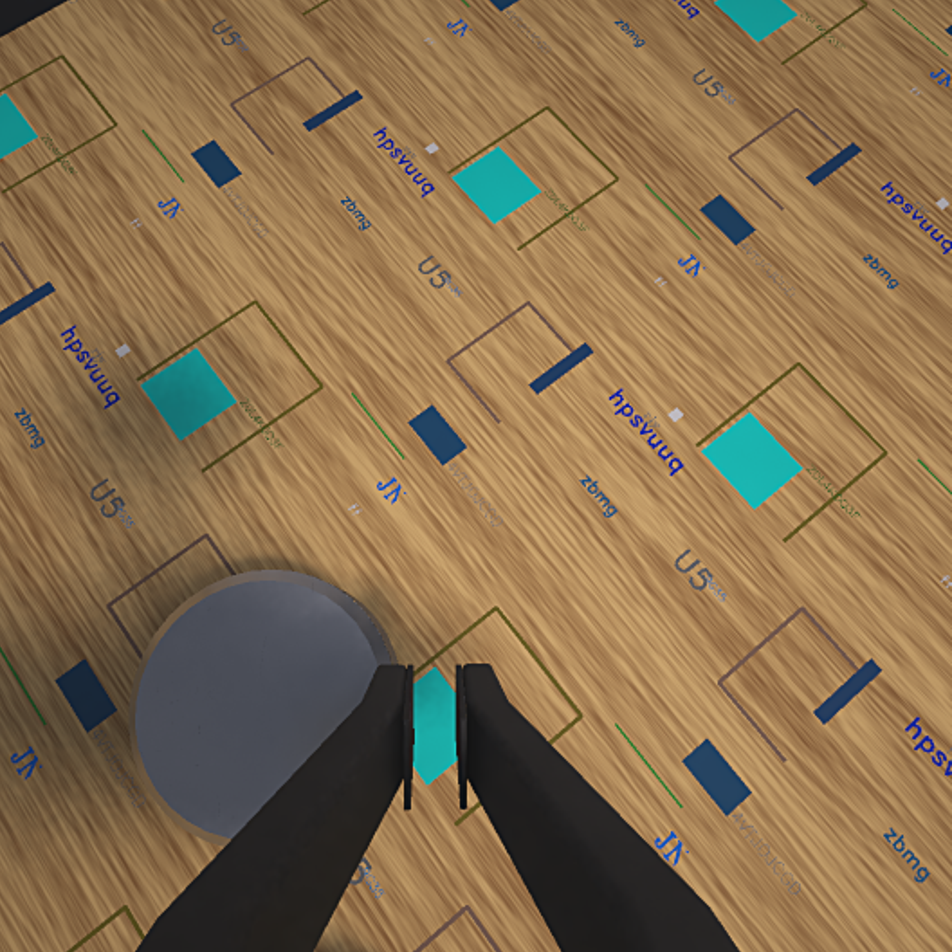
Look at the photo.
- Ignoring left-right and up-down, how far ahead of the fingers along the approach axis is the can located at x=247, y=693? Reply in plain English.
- The can located at x=247, y=693: 0.047 meters.
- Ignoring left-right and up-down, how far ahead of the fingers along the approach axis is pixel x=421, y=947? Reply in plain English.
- Pixel x=421, y=947: 0.045 meters.
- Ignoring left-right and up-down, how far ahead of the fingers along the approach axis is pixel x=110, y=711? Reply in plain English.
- Pixel x=110, y=711: 0.077 meters.
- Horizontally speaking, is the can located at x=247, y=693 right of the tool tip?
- no
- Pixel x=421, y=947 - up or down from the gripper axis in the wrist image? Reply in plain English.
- Needs to go down.
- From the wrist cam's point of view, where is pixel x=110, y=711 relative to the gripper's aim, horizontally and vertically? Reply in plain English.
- That's 0.118 meters left and 0.043 meters down.
